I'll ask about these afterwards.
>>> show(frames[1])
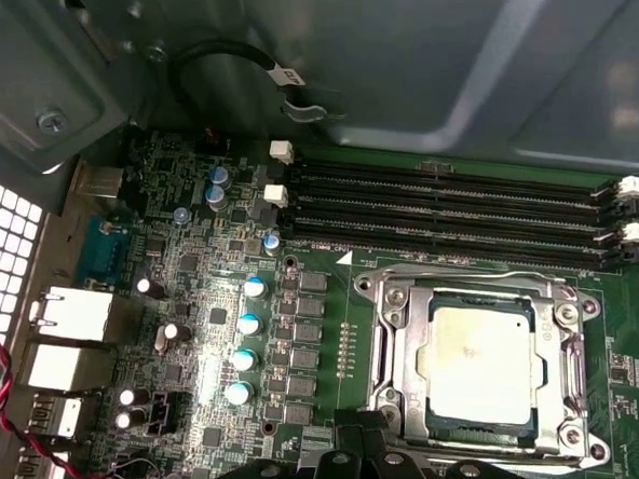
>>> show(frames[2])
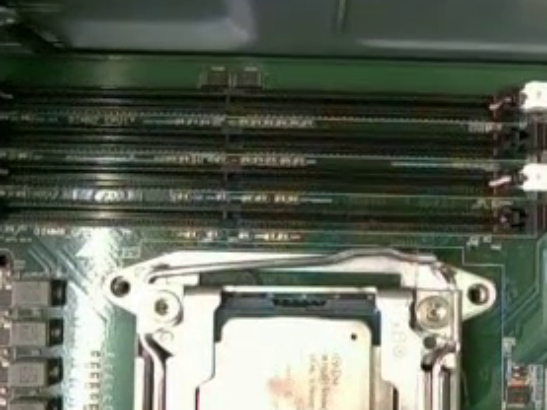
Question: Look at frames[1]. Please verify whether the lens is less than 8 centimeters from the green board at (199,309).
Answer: no

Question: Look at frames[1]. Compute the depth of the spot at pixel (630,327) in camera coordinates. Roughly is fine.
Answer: Depth: 17 centimeters.

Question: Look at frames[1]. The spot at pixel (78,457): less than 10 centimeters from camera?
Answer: no

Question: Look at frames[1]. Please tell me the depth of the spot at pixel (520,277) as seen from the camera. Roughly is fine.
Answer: Its depth is about 18 centimeters.

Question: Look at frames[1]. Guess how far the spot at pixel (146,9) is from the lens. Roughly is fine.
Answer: Its depth is about 13 centimeters.

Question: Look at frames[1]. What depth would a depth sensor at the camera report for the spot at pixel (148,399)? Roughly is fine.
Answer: I'd say 16 centimeters.

